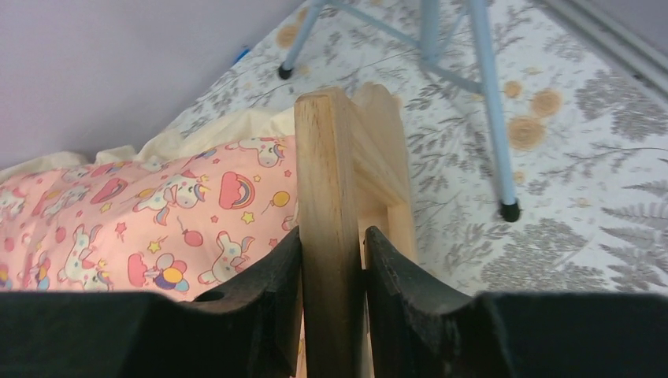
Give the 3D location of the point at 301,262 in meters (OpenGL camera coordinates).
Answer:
(-0.012, -0.024, -0.116)

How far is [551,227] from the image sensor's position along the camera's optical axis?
0.356 meters

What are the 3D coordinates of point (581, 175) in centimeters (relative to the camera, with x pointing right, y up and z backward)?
(25.8, 1.9, -35.6)

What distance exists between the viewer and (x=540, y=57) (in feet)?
1.279

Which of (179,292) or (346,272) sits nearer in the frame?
(346,272)

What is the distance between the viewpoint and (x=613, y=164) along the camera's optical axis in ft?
1.143

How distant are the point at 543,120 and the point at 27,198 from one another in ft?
1.891

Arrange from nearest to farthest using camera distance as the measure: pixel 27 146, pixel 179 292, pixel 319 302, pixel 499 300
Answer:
pixel 499 300
pixel 319 302
pixel 179 292
pixel 27 146

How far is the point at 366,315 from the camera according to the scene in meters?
0.125

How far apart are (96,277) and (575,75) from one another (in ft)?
1.682

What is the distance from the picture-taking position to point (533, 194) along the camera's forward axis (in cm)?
36.7

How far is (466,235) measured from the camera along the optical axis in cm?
38.2

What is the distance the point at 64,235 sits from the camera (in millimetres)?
303

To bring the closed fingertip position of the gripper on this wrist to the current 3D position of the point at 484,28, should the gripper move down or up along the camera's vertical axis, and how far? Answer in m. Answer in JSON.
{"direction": "up", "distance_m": 0.141}

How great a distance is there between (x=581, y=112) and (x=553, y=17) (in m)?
0.121

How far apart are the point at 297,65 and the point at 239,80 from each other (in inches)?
3.94

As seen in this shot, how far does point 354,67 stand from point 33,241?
41.4cm

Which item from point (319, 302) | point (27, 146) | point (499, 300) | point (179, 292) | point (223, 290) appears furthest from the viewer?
point (27, 146)

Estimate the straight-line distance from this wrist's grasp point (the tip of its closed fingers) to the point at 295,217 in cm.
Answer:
15.7

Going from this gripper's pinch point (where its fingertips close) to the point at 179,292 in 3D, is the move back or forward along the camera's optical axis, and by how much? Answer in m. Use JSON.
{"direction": "forward", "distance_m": 0.129}

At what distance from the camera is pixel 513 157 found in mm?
381

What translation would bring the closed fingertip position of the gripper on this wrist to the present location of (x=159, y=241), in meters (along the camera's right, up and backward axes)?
(-0.144, -0.021, -0.127)

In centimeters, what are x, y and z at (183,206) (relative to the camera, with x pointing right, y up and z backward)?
(-12.8, -1.2, -28.4)

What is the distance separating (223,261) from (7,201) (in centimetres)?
29.3

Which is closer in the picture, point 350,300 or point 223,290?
point 223,290

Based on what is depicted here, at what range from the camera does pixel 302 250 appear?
4.64 inches

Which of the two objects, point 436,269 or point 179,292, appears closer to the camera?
point 179,292
